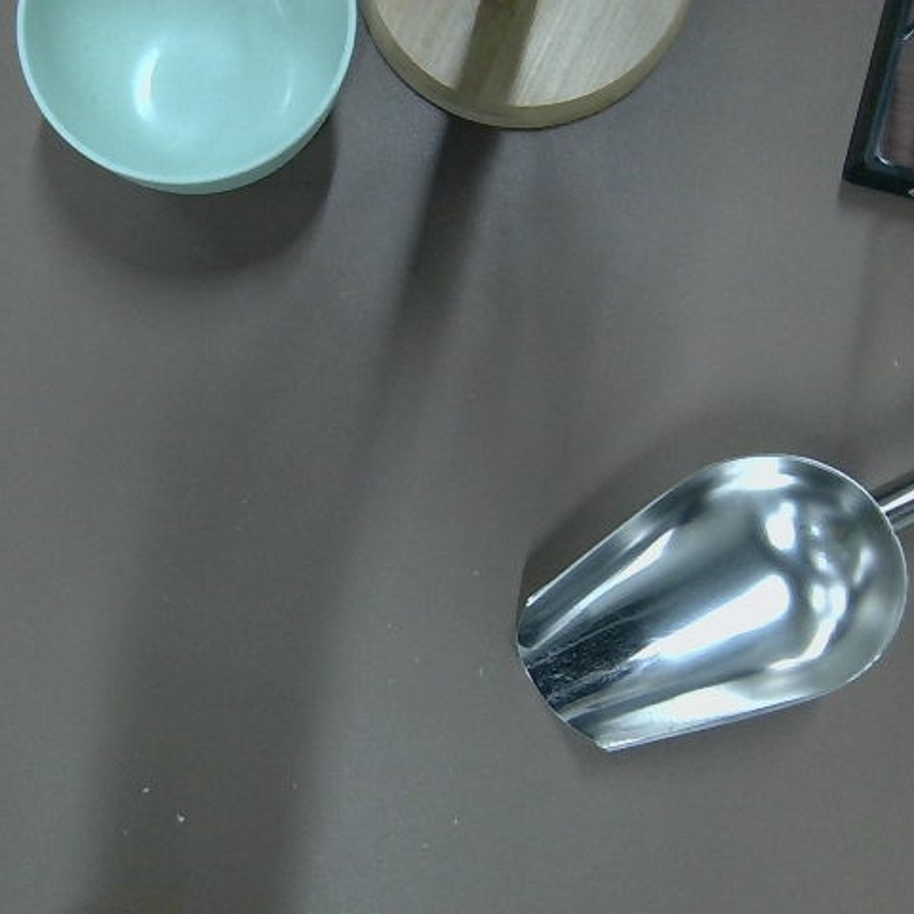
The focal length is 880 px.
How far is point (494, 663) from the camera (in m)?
0.38
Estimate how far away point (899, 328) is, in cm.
38.3
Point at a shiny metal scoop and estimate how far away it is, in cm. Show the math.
Position in the image: (716, 600)
Edge pixels: (519, 650), (900, 543)
Size in pixels = √((900 - 519)² + (650 - 543)²) = 396 px
Actual size ≈ 15.1 cm
Depth = focal length × actual size / size in pixels = 880 × 15.1 / 396 = 33.6 cm
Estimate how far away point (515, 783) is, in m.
0.38
